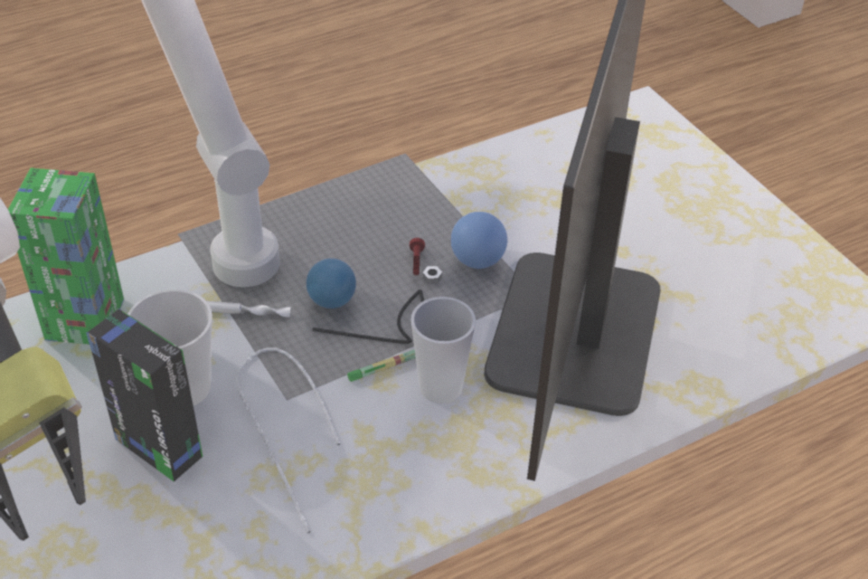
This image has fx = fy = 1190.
(1) Range to the bolt at x=417, y=249? No need to be exact.
Solution: 1.4 metres
(2) How far is the ball at x=331, y=283 from where the picture was taken? No need to be exact.
Solution: 1.3 metres
(3) Which is nearer to us in this shot, the point at x=199, y=469 or the point at x=431, y=237?
Solution: the point at x=199, y=469
(4) Does the point at x=681, y=531 lie beyond 1.4 metres of the camera? Return a boolean.
Solution: true
(5) Distance from the bolt at x=417, y=249 to the point at x=74, y=219? No need to be exact.
Solution: 0.4 metres
(6) From this vantage point, how far off is the nut at x=432, y=271? No need to be exact.
Solution: 1.4 metres
